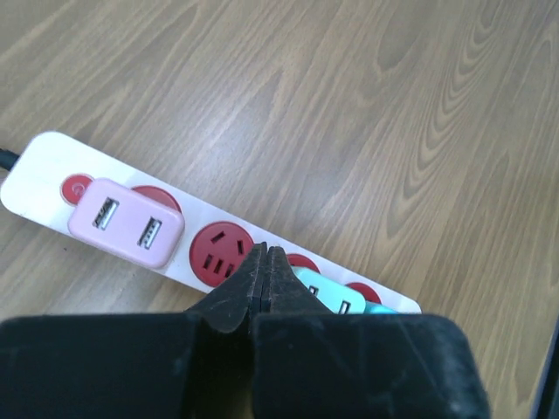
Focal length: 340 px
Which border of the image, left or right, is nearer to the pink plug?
Left

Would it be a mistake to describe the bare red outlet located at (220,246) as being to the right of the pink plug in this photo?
No

